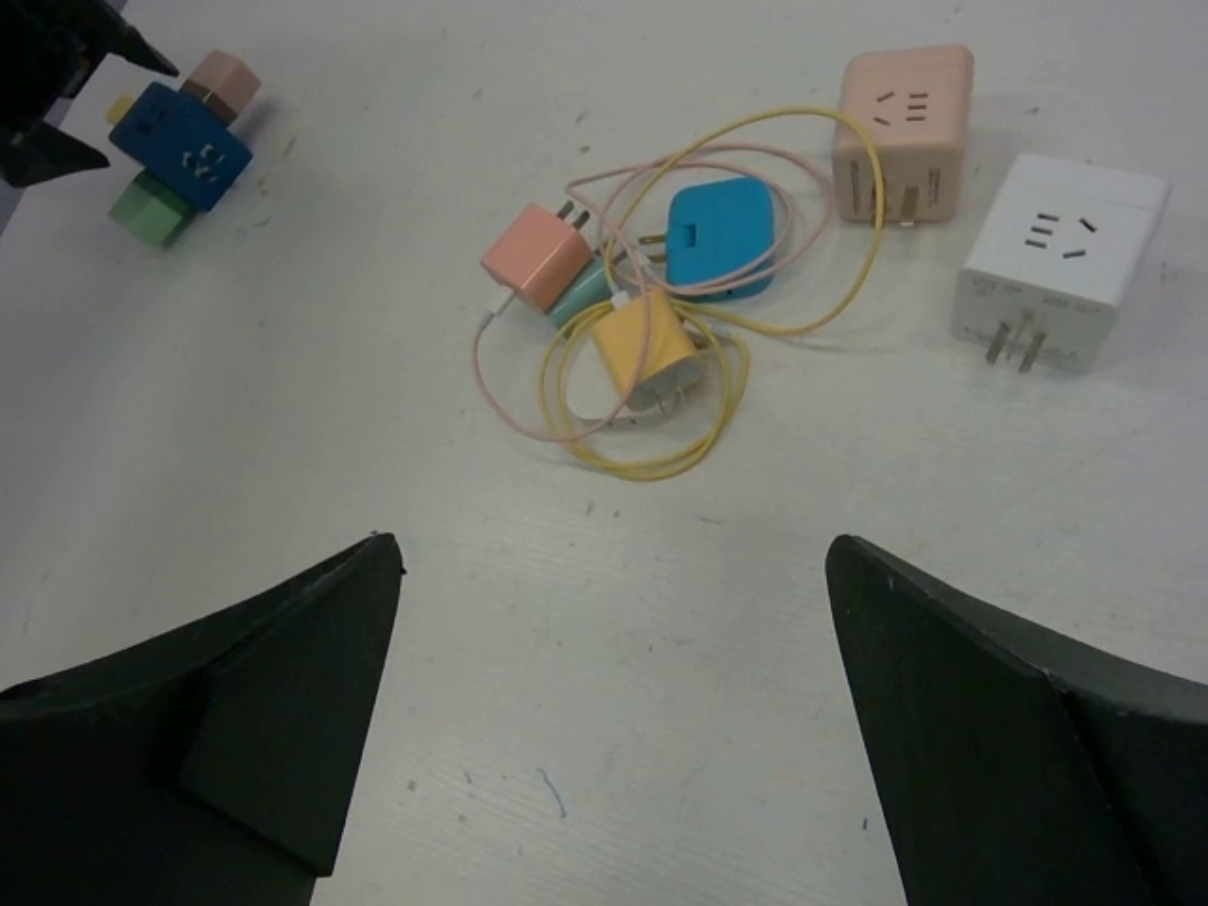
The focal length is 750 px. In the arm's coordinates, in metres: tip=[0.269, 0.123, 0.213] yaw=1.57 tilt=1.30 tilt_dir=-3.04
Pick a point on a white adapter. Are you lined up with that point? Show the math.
White adapter: at (1054, 259)
Going straight down, the gripper lands at: (772, 676)
Error right in the picture: about 0.129 m
Error up in the picture: about 0.141 m
Picture right, in the arm's axes = (cos(yaw), sin(yaw)) = (cos(1.57), sin(1.57)) = (0.001, 1.000)
Picture up, in the arm's axes = (-sin(yaw), cos(yaw)) = (-1.000, 0.001)
Move = error right * picture right + error up * picture up = 0.129 * (0.001, 1.000) + 0.141 * (-1.000, 0.001) = (-0.141, 0.129) m
Goal = tip + move = (0.269, 0.123) + (-0.141, 0.129) = (0.128, 0.252) m
Length of the move = sqrt((-0.141)^2 + 0.129^2) = 0.191 m
Lined up (within 0.02 m)? 0.191 >= 0.02, so no
